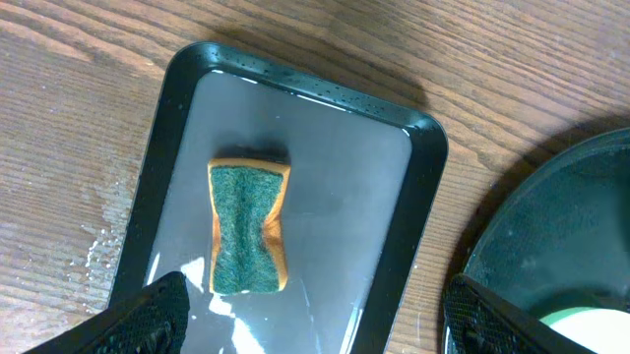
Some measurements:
Say whether the arm needs to shift left or right to align with the small rectangular tray seen at x=361, y=146. Answer: right
How far forward of the tool tip is the small rectangular tray seen at x=361, y=146, along the tool axis? [cm] Answer: 16.5
